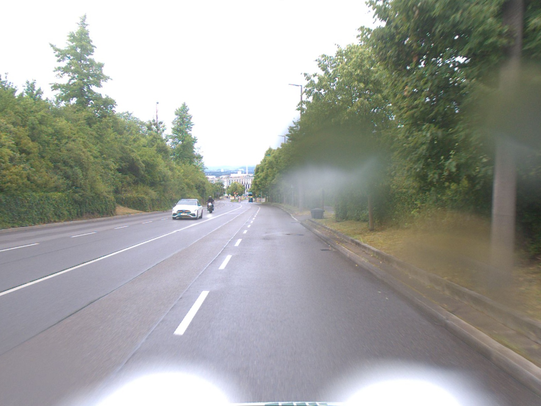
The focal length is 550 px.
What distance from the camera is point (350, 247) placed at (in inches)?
633

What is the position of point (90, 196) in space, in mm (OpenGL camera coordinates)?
(-11219, 408, -34270)

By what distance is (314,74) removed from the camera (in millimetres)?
18429

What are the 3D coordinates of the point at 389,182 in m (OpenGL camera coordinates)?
(3.85, 0.63, -17.56)

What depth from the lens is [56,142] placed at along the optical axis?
34.3 m

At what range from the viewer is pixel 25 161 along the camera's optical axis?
2803cm

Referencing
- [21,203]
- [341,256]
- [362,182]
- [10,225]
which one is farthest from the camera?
[21,203]

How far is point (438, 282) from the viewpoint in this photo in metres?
8.84

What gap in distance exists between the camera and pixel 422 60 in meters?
9.84

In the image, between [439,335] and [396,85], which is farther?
[396,85]

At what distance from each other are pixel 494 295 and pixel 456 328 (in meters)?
0.86

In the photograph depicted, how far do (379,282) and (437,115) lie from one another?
3.36 m

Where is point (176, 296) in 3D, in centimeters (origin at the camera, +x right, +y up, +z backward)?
(-150, -143, -876)

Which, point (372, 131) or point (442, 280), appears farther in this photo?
point (372, 131)

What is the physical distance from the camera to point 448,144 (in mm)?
8936

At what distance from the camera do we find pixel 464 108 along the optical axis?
27.2 feet

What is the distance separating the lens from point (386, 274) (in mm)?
10756

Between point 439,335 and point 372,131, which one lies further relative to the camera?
point 372,131

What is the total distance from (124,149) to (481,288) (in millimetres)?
47878

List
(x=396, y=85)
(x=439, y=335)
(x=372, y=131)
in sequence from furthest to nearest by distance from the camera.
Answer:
(x=372, y=131)
(x=396, y=85)
(x=439, y=335)

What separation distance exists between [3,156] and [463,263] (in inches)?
891

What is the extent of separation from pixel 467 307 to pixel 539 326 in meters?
1.58

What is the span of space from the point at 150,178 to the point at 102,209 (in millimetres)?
18223
